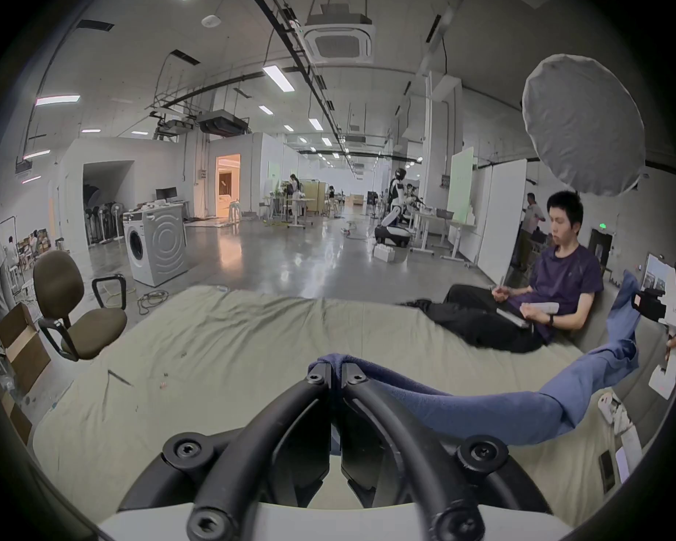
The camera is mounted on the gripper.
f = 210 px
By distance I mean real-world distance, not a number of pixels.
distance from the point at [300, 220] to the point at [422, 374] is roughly 5.92 metres
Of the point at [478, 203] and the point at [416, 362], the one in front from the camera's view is the point at [416, 362].
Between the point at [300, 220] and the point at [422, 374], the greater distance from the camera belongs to the point at [300, 220].
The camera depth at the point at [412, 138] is 5.80 metres.
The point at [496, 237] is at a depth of 2.50 metres.
